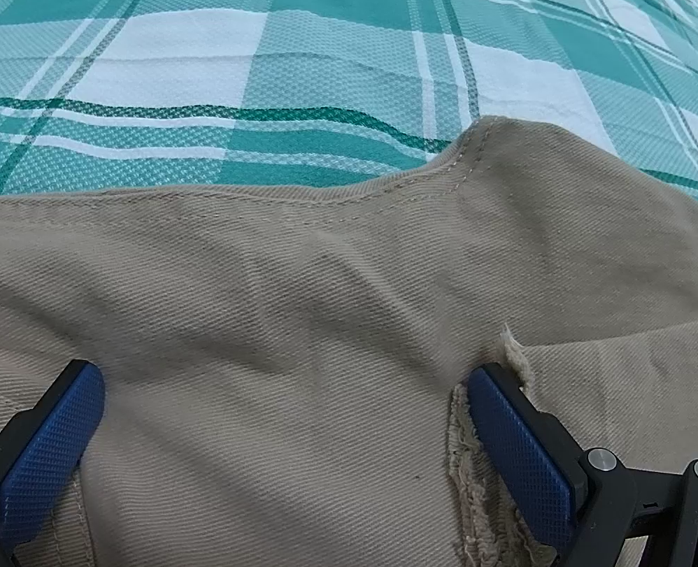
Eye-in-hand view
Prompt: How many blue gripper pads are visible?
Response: Two blue gripper pads are visible.

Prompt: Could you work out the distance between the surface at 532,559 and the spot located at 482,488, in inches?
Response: Around 0.9 inches

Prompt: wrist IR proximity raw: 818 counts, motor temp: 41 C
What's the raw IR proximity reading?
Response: 818 counts

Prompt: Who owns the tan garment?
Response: I can't tell who owns it from the photo.

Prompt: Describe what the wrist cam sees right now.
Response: A piece of tan twill fabric with stitched seams fills most of the view, with a raw, frayed edge near the right gripper finger. Behind it is a green and white plaid cloth. Two gripper fingers with blue textured pads reach in from the bottom left and right.

